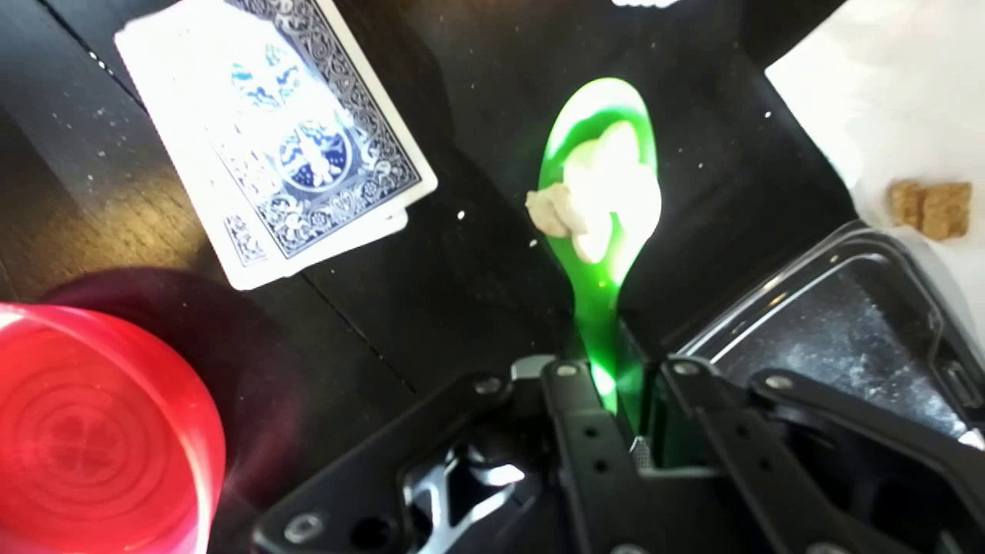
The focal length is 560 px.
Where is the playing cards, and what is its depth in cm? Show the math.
Pixel: (292, 155)
Edge pixels: (176, 169), (374, 71)
Size in the image = √((374 − 176)² + (169 − 71)²) = 221 px
True size ≈ 7.4 cm
Depth = focal length × true size / size in the image = 560 × 7.4 / 221 = 18.8 cm
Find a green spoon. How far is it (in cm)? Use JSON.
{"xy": [596, 296], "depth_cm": 15.4}
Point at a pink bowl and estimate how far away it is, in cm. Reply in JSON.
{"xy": [85, 438], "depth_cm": 20.0}
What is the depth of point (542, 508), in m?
0.089
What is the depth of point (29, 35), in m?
0.181
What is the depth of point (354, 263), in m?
0.201
